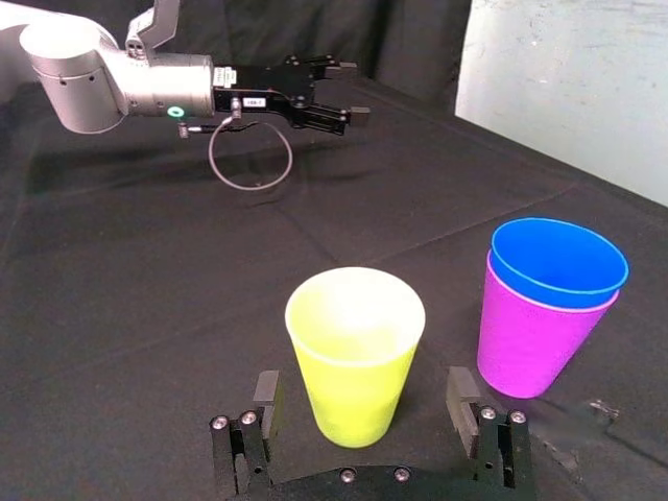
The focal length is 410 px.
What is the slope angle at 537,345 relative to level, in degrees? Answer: 83°
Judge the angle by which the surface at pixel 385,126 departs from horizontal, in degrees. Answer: 0°
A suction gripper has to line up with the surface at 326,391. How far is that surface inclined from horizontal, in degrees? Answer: 82°
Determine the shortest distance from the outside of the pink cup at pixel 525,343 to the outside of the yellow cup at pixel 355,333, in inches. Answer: 1.8 in
